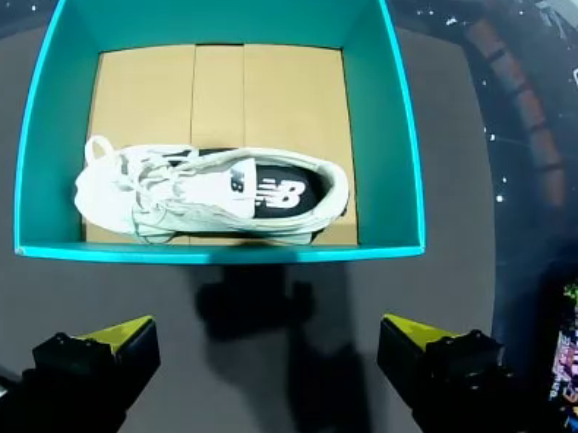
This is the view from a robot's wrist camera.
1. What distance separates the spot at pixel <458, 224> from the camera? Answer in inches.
Estimated at 17.3 in.
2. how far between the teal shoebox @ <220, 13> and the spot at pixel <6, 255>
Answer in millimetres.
approx 438 mm
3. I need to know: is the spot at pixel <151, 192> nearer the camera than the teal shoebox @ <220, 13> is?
yes
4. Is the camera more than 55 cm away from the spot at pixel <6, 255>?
no
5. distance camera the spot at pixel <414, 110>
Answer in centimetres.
Its depth is about 43.9 cm.
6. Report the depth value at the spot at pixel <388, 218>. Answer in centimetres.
31.9 cm.
